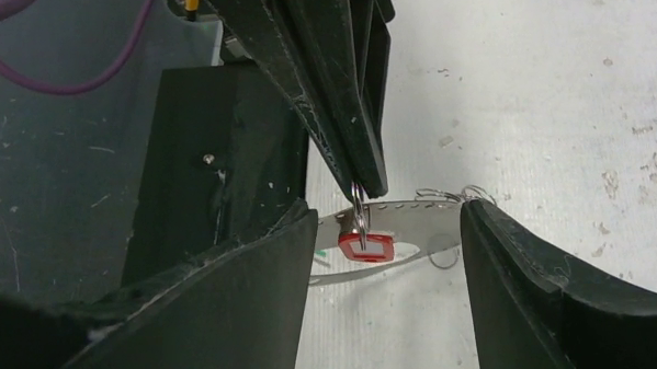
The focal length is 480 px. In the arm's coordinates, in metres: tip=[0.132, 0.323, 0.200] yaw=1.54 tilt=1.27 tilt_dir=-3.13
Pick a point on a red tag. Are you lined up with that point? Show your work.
Red tag: pixel (377, 253)
Spot straight below the gripper: (425, 288)
Error right in the image: about -0.011 m
Error up in the image: about -0.003 m
Image right, in the arm's axes = (cos(yaw), sin(yaw)) = (cos(1.54), sin(1.54)) = (0.031, 1.000)
Image up, in the arm's axes = (-sin(yaw), cos(yaw)) = (-1.000, 0.031)
Move = error right * image right + error up * image up = -0.011 * (0.031, 1.000) + (-0.003) * (-1.000, 0.031) = (0.003, -0.011) m
Target = tip + move = (0.132, 0.323) + (0.003, -0.011) = (0.135, 0.312) m
Length of the move = sqrt(0.003^2 + (-0.011)^2) = 0.011 m
Lined up (within 0.02 m)? 0.011 < 0.02, so yes
